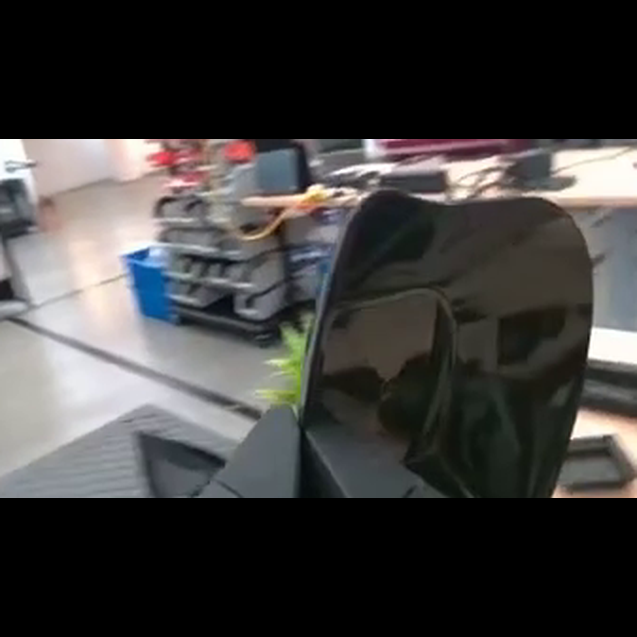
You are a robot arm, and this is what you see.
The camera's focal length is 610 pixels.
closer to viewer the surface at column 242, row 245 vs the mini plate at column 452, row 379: the mini plate at column 452, row 379
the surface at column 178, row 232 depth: 3.6 metres
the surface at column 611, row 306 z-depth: 2.2 metres
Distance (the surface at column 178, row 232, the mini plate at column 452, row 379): 3.6 metres
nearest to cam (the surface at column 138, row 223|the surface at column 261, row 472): the surface at column 261, row 472
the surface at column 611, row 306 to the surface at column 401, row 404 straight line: 2.3 metres
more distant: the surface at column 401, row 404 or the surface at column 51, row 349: the surface at column 51, row 349
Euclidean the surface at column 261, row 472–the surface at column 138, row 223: 5.0 metres
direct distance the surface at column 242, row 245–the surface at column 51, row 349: 1.4 metres
